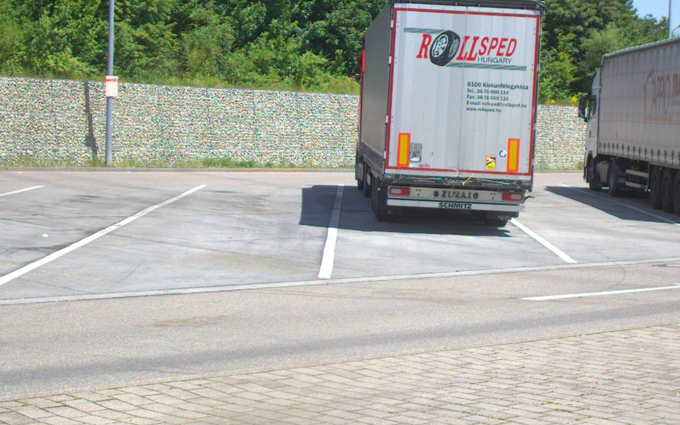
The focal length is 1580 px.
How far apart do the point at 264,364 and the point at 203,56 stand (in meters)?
43.9

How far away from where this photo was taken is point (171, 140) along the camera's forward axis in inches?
1976

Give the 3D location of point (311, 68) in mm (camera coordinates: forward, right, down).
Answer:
(58203, -1048, -5264)

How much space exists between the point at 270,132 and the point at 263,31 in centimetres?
526

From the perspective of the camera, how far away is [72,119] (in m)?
47.6

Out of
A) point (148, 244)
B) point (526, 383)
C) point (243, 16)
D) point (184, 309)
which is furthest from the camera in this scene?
point (243, 16)

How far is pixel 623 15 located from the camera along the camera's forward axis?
7133 centimetres

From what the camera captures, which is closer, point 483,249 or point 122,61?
point 483,249

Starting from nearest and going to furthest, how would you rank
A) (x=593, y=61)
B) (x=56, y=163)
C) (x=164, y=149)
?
(x=56, y=163)
(x=164, y=149)
(x=593, y=61)

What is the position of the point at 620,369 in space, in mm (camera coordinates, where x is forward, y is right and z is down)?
(10230, 1814, 1011)

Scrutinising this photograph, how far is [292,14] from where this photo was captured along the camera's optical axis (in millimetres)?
57473

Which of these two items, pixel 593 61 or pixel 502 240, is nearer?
pixel 502 240

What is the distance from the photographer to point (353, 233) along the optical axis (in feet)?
86.3

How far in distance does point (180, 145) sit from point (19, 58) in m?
5.70

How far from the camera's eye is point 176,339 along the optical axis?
12.5 meters

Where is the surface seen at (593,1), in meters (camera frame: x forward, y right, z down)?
(70.23, 11.31, -9.37)

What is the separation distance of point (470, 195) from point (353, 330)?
45.2 ft

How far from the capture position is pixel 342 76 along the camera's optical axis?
58478 mm

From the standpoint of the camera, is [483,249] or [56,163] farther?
[56,163]

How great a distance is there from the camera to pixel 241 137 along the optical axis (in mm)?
52202

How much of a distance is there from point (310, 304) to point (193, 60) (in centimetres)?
3931

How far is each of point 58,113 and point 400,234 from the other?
23.5 m

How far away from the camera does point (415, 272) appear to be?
66.0 feet
